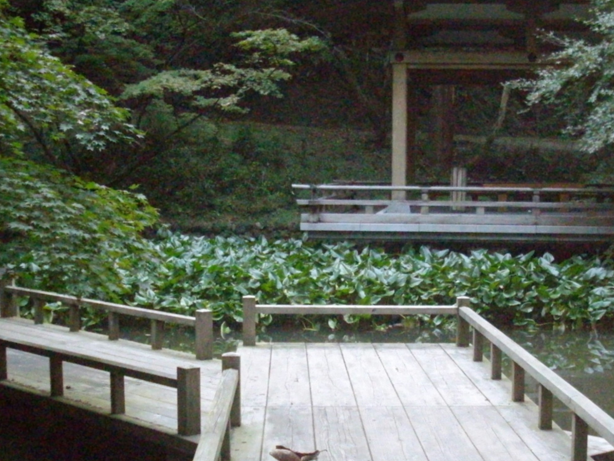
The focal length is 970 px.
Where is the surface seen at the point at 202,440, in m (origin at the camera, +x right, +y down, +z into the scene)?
(-0.41, 0.82, 3.76)

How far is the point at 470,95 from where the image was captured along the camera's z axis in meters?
25.0

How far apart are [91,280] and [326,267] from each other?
6256 millimetres

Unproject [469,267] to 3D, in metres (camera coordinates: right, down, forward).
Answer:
(2.12, 0.49, 12.54)

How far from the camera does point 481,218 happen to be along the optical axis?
44.6ft

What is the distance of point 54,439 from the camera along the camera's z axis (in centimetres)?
759

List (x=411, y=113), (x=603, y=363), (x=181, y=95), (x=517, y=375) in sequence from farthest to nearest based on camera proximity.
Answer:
(x=181, y=95) > (x=411, y=113) > (x=603, y=363) > (x=517, y=375)

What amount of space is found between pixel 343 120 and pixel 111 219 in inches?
695

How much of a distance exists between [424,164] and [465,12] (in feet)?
26.8

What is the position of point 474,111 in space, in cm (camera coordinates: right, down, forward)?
(428, -303, 2492)

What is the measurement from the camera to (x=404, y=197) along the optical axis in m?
14.3

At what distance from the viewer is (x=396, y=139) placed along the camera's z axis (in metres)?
14.4

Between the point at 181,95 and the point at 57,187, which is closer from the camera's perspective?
the point at 57,187

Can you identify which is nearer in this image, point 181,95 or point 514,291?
point 514,291

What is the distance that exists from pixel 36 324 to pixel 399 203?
19.3 feet

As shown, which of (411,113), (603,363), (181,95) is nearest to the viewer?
(603,363)

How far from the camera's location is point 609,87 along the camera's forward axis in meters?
12.7

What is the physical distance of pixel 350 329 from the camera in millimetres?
11595

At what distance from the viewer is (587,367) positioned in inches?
384

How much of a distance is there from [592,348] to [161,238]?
730cm

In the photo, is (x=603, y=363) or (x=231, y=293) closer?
(x=603, y=363)

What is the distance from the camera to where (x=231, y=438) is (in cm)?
500

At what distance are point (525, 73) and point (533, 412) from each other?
1094 cm
